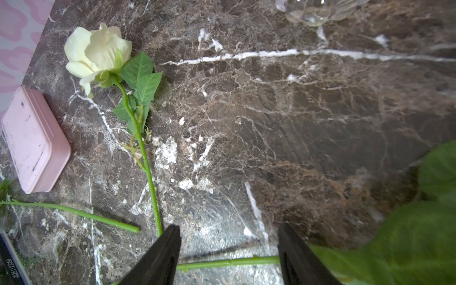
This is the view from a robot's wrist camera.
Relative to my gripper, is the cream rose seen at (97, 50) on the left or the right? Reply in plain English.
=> To line up with the cream rose seen at (97, 50), the gripper must shift left.
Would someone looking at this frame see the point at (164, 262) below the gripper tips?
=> Yep.
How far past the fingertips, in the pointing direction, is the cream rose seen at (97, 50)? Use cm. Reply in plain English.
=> Depth-wise, along the approach, the cream rose seen at (97, 50) lies in front of the fingers by 16 centimeters.
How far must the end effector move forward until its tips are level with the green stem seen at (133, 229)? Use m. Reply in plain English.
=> Along the gripper's pointing direction, the green stem seen at (133, 229) lies ahead of the fingertips by 0.06 meters.
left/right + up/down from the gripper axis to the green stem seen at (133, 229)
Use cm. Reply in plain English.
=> To center the green stem seen at (133, 229) on the tool axis, the gripper moves 11 centimeters to the left and 8 centimeters down.
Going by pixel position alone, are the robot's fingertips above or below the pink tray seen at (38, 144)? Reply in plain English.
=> In the photo, the robot's fingertips are below the pink tray seen at (38, 144).
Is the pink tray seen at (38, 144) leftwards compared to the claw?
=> yep
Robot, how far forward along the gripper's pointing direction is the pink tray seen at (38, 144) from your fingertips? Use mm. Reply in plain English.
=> The pink tray seen at (38, 144) lies ahead of the gripper tips, along the gripper axis, by 152 millimeters.
